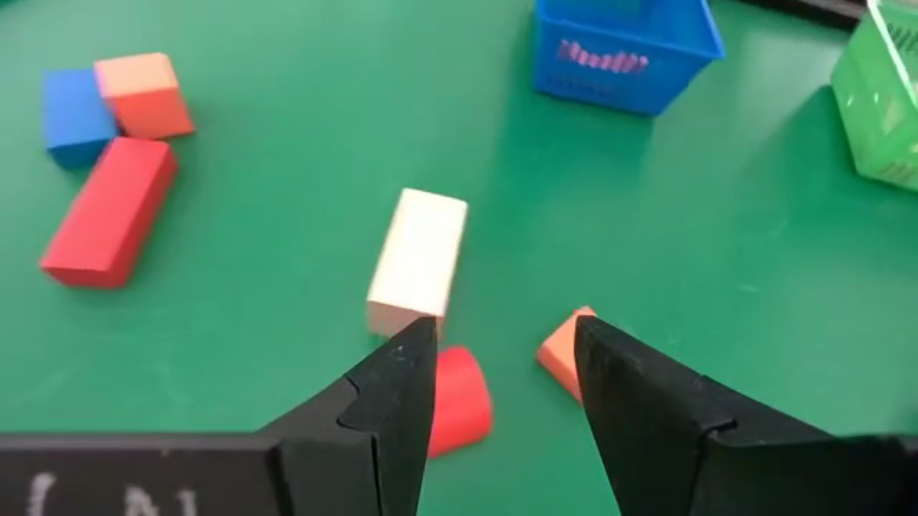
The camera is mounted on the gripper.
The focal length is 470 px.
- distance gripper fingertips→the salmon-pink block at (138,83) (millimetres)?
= 231
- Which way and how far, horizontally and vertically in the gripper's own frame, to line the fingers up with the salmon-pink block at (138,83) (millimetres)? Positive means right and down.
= (-170, -61)
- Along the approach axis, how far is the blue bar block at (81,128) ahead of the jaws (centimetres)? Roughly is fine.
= 14
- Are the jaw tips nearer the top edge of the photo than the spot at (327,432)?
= yes
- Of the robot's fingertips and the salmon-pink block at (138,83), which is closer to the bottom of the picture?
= the robot's fingertips
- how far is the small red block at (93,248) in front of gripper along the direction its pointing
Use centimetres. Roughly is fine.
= 8
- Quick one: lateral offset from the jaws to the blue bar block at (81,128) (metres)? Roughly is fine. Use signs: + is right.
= -0.20
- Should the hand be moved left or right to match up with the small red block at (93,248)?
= left
